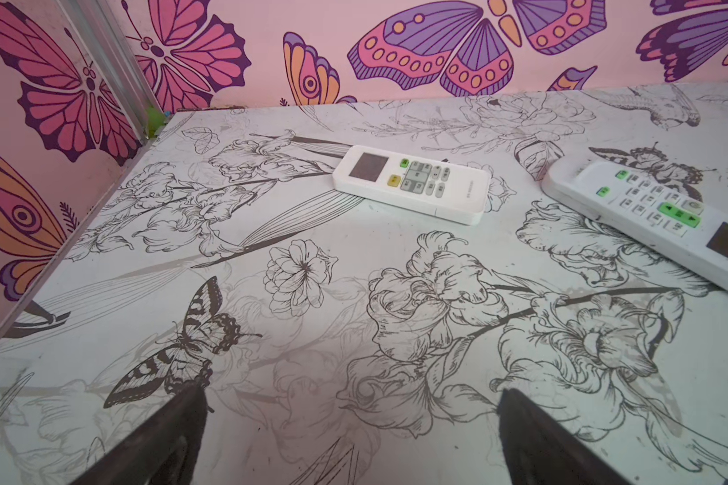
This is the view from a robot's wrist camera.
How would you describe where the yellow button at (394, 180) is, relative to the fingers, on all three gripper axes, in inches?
About 1.6 inches to the right, 0.5 inches up and 7.4 inches forward.
